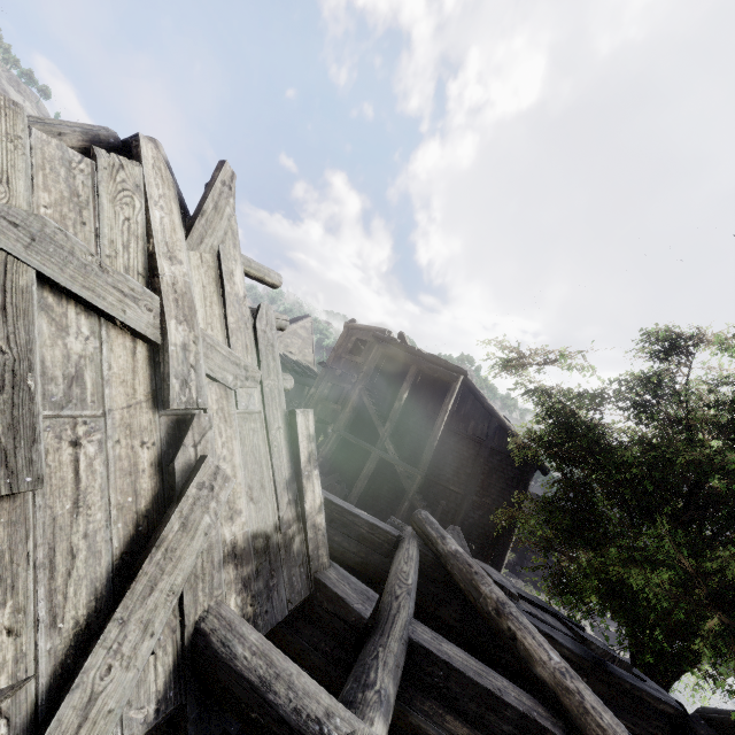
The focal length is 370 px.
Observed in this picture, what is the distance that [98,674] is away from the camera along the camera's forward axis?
2.02 metres

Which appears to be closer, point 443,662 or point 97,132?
point 97,132

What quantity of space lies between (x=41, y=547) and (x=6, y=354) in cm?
108

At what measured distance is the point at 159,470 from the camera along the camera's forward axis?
273 centimetres

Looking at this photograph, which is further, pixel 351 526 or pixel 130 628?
pixel 351 526

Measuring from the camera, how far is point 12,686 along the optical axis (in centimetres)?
178

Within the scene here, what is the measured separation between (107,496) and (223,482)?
813 millimetres

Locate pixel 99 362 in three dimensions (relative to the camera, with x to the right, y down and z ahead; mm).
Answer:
(-1848, -36, 2533)

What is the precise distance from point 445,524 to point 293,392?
14918 millimetres

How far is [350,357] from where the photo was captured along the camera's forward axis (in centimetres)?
2002

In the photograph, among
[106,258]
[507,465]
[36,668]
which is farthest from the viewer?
[507,465]

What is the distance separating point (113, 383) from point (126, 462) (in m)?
0.56

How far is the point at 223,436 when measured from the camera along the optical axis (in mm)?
3334

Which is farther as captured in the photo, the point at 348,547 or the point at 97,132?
the point at 348,547

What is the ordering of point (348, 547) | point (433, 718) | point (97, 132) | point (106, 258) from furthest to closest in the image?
point (348, 547) > point (433, 718) > point (97, 132) > point (106, 258)

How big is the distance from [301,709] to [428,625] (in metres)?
4.53

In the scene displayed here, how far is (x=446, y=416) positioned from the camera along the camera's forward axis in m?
18.3

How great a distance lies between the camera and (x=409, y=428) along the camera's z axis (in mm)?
20578

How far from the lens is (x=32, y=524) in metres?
2.01

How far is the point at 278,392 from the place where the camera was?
166 inches

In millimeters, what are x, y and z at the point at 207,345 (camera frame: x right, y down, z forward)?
(-1470, -205, 3371)

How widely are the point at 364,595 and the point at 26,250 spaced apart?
4.29 meters

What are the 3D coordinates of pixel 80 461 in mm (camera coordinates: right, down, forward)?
(-1785, 583, 2289)
